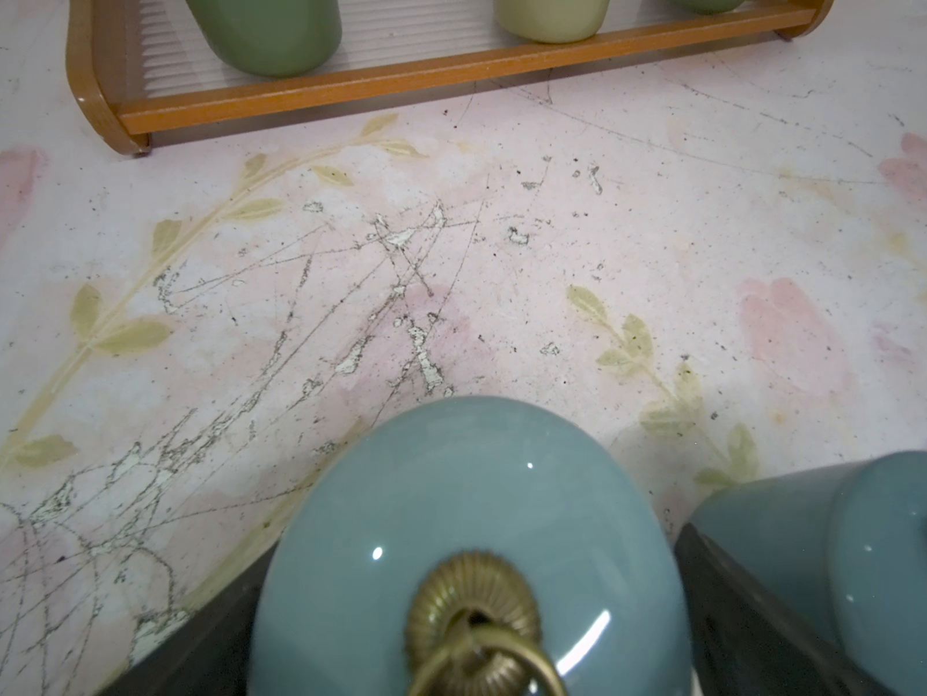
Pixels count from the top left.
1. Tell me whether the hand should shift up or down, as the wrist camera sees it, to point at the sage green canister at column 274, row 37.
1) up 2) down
1) up
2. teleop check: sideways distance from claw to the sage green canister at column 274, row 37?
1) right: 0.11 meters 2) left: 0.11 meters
2) left: 0.11 meters
